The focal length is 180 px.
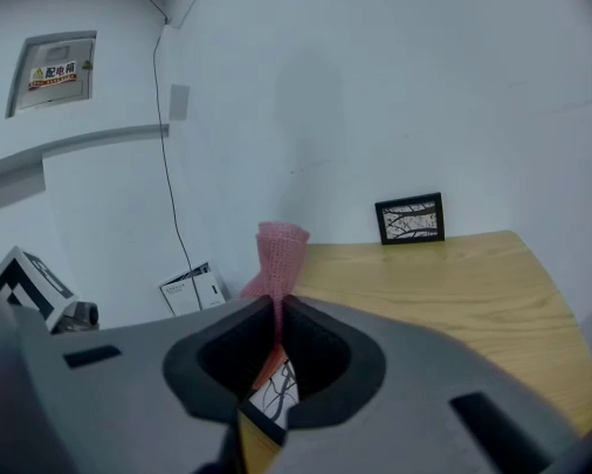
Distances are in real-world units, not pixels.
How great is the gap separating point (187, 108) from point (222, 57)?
1.272 ft

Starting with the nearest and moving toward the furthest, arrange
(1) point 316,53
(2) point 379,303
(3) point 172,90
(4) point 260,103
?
1. (2) point 379,303
2. (1) point 316,53
3. (4) point 260,103
4. (3) point 172,90

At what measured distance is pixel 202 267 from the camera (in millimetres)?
923

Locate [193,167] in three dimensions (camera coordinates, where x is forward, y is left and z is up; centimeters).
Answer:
(85.3, 58.4, 38.4)

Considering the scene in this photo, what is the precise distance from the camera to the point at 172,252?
0.786 m

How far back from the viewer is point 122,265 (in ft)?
1.942

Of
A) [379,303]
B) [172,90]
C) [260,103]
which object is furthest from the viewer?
[172,90]

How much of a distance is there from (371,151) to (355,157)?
0.140 ft

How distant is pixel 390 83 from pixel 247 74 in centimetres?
46.7

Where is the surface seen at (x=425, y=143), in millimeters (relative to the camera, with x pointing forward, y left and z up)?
(296, -276, 183)

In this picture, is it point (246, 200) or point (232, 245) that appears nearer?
point (246, 200)

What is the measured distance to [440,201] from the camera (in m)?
0.322

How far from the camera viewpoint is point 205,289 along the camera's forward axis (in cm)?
79.8

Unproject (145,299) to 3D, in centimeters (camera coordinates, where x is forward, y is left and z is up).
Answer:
(67.3, 71.2, -32.9)

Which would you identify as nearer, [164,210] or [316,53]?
[316,53]

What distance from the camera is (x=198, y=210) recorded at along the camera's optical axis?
0.898 metres

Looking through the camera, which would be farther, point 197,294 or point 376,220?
point 197,294

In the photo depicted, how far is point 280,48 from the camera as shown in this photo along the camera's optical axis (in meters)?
0.340

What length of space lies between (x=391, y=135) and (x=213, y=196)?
0.815 metres

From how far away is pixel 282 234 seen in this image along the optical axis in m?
0.110

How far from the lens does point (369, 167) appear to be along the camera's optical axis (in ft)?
1.271

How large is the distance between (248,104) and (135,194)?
685 mm

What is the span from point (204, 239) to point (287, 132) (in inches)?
29.63
